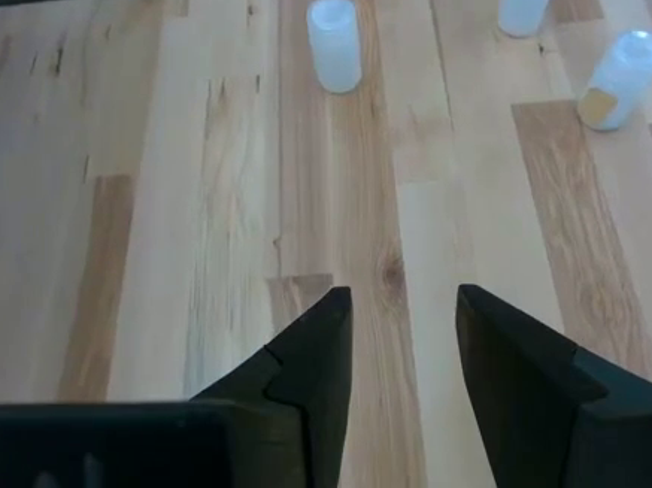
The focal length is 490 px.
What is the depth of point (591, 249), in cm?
29.6
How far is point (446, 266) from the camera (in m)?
0.295
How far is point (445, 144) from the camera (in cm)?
33.4
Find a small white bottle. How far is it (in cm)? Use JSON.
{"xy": [333, 41], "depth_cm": 31.1}
